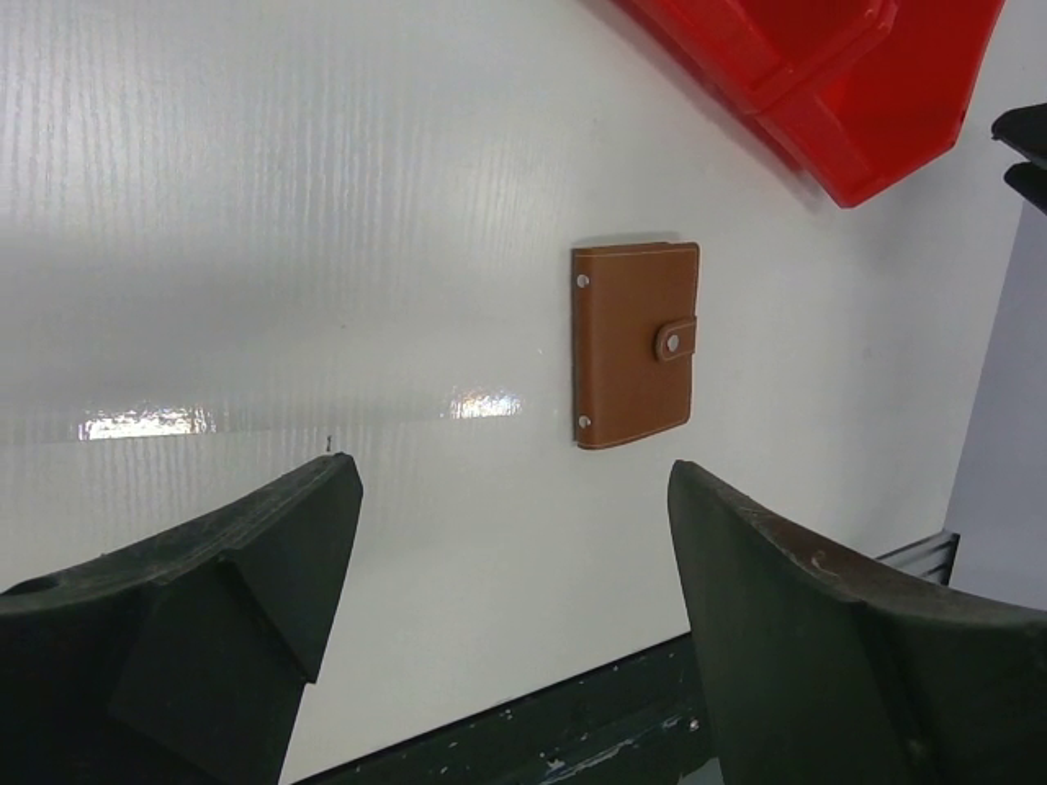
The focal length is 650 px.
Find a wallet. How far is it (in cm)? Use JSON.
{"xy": [633, 318], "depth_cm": 33.2}
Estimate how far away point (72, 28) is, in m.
0.19
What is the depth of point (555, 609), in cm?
36.5
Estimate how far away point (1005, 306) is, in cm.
73.1
